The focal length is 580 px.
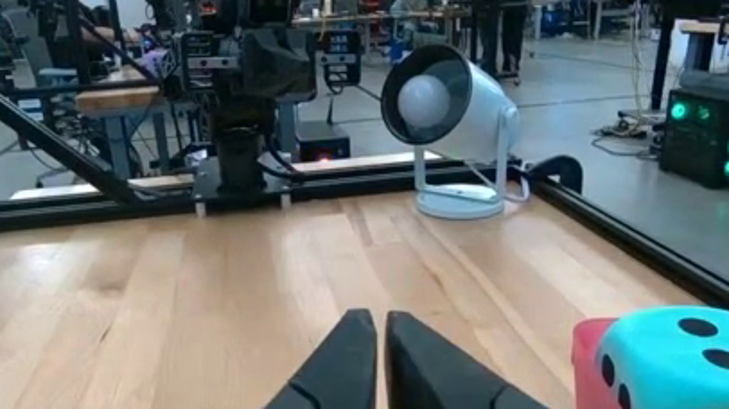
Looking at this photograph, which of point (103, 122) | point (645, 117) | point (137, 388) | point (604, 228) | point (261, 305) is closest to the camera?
point (137, 388)

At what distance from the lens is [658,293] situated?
0.487m

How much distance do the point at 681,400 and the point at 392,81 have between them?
47.3 centimetres

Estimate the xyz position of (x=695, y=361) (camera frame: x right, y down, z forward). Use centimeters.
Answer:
(14.7, 7.0, 26.4)

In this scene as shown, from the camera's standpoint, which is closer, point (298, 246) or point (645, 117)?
point (298, 246)

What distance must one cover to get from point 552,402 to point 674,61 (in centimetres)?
428.0

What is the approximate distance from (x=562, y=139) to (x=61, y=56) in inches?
124.85

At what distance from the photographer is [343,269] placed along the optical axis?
21.86 inches

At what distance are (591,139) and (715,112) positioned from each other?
1.030 m

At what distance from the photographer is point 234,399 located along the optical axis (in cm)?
37.0

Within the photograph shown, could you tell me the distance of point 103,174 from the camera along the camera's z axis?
2.290ft

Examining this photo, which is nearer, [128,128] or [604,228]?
[604,228]

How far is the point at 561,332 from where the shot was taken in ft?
1.430

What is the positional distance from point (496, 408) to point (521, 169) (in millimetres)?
707

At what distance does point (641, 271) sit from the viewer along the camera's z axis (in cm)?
52.7

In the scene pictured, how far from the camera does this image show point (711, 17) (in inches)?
136.92

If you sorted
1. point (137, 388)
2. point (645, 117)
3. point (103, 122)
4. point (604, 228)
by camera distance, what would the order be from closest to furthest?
point (137, 388) → point (604, 228) → point (103, 122) → point (645, 117)

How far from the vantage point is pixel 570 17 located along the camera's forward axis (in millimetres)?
5375

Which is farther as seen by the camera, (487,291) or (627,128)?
(627,128)

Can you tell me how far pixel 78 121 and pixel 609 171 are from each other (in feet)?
9.326

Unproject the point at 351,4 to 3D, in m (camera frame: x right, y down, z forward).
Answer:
(-0.117, -1.594, 4.773)

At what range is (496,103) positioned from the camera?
64.5 centimetres

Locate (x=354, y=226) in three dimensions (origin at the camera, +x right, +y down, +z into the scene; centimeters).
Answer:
(-1.2, 2.6, 66.4)
